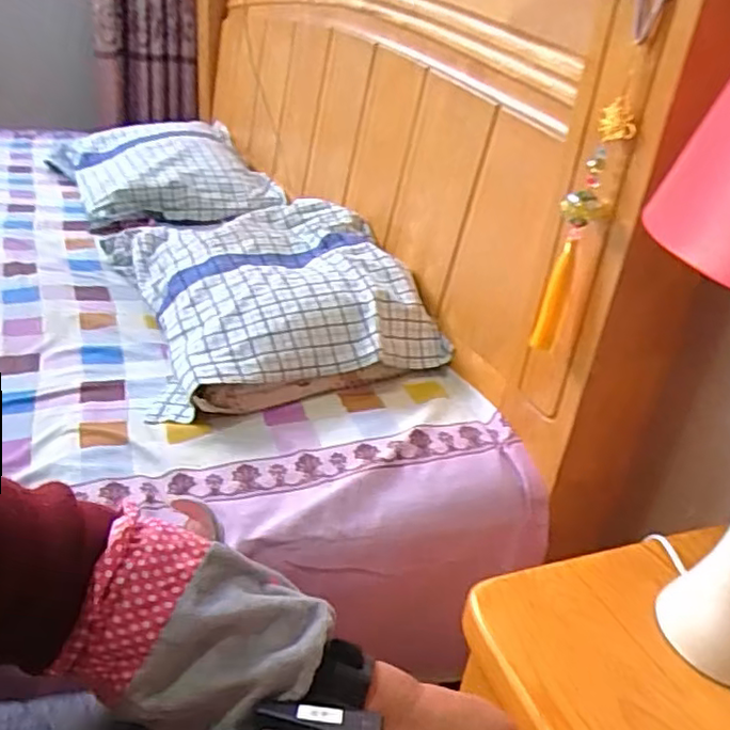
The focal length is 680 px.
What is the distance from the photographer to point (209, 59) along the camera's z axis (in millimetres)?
1978

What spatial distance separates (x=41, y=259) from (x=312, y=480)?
28.75 inches

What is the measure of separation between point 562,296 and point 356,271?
1.133 ft

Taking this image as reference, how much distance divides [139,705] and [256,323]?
1.767 feet

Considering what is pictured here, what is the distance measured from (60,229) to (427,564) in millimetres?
983

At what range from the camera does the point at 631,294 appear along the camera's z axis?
2.165ft

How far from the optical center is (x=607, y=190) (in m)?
0.65

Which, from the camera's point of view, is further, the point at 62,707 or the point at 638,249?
the point at 638,249

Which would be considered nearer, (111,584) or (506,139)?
(111,584)

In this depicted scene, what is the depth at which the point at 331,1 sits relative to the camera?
1.24 meters

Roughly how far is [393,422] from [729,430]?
365 mm

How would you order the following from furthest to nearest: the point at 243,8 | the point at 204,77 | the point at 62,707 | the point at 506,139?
the point at 204,77
the point at 243,8
the point at 506,139
the point at 62,707

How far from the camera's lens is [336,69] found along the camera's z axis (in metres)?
1.30

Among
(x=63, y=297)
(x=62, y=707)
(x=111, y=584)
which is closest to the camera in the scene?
(x=111, y=584)

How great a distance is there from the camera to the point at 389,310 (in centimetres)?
92.9

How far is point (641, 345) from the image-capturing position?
692 mm

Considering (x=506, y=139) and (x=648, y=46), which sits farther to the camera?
(x=506, y=139)

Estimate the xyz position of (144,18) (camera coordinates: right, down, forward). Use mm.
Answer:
(-654, -1027, 2025)

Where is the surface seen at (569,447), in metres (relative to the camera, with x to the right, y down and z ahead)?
(0.229, 0.093, 0.765)

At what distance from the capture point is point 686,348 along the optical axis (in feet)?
2.25

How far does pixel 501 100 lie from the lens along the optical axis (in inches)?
33.68

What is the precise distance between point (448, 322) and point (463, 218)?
0.14 m

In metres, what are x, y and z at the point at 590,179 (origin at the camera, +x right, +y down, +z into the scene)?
(0.214, -0.175, 0.646)
